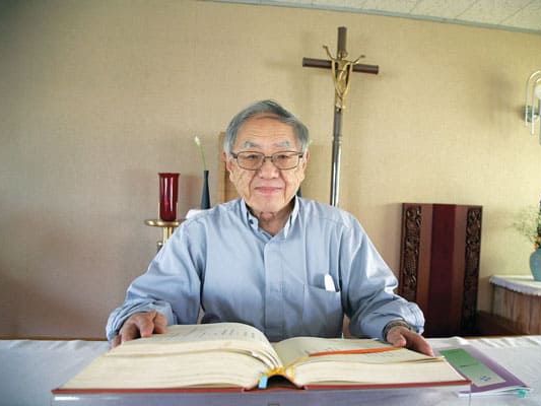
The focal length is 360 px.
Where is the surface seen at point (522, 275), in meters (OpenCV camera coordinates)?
(2.16, 0.63, 3.22)

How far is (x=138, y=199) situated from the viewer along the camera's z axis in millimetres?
2703

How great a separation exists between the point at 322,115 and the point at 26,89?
7.36 feet

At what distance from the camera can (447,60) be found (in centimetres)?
308

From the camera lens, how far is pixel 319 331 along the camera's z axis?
1.16 m

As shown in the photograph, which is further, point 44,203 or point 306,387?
point 44,203

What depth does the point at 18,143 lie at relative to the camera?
2552mm

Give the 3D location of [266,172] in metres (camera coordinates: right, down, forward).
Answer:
(-0.02, -0.10, 1.17)

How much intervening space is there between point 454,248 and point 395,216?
0.51 meters

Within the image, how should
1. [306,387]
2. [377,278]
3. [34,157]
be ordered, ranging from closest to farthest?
[306,387]
[377,278]
[34,157]

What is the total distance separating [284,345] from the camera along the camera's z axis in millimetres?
762

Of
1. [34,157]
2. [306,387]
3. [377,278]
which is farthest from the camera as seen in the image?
[34,157]

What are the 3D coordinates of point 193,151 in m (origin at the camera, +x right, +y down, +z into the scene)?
(-0.60, -0.40, 2.76)

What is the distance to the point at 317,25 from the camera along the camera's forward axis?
2863mm

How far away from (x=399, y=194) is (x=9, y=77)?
3.14 metres

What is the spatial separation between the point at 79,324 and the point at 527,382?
276 centimetres

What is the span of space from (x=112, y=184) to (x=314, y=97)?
172 cm

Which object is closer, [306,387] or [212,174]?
[306,387]

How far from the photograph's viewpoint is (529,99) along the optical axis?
10.6 ft

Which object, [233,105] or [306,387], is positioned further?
[233,105]

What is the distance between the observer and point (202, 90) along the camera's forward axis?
2.74 meters

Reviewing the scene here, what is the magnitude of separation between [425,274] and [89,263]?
2.64 m

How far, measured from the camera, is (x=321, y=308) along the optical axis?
1.16 m
